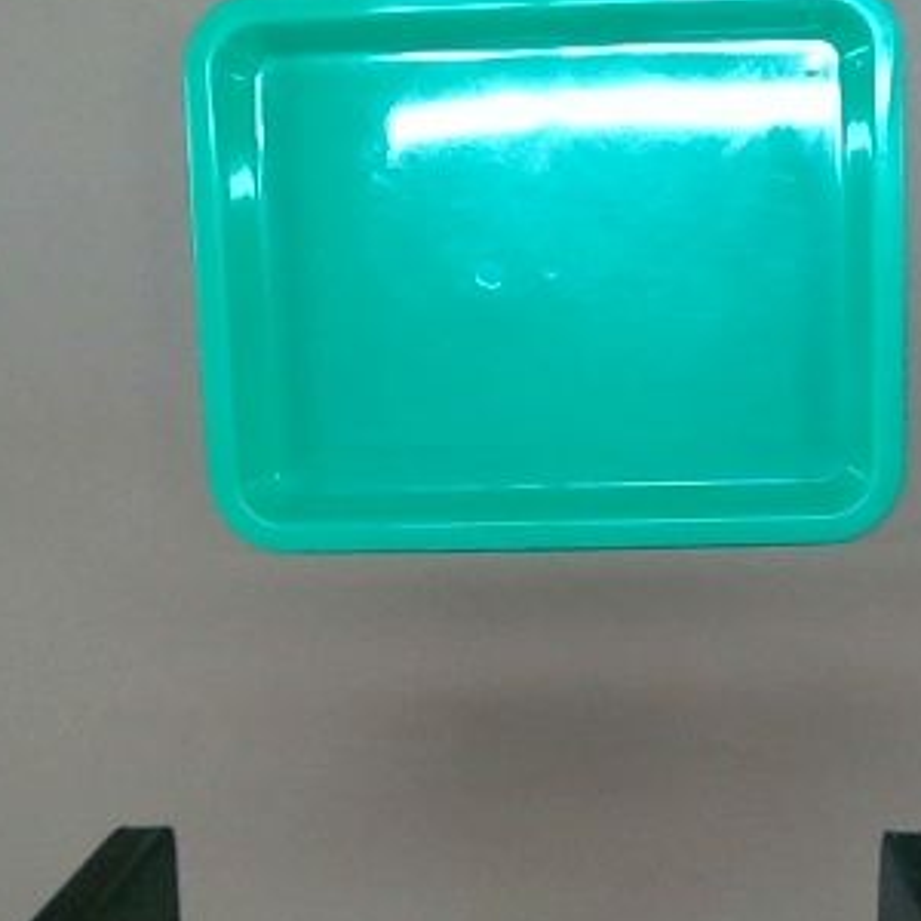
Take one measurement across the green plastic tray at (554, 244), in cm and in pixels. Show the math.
Real size ~ 32.6 cm
Opposite edges: (198, 274), (901, 254)
Size in pixels = sqrt((901 - 198)**2 + (274 - 254)**2) = 703 px
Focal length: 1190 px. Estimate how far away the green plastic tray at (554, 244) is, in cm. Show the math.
Distance from the camera = focal length * real size / size in pixels = 1190 * 32.6 / 703 = 55.2 cm
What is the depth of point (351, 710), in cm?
60.7
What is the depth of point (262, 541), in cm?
57.0
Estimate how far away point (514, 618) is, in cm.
59.9
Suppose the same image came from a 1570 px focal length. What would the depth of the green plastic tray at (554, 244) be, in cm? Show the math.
Distance from the camera = focal length * real size / size in pixels = 1570 * 32.6 / 703 = 72.8 cm
